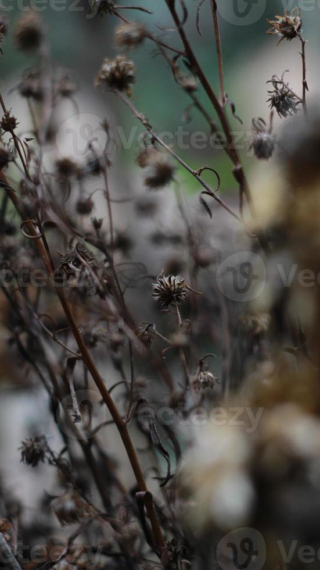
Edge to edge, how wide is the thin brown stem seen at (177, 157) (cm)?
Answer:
0.2 cm
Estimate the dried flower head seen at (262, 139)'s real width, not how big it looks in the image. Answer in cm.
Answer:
1.1 cm
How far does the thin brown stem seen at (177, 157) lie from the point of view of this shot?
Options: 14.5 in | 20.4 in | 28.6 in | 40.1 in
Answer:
14.5 in
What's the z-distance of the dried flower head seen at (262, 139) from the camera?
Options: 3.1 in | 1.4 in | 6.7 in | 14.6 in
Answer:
14.6 in
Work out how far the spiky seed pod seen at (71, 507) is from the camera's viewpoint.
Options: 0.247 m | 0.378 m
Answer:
0.378 m
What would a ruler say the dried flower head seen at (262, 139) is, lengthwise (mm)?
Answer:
18 mm
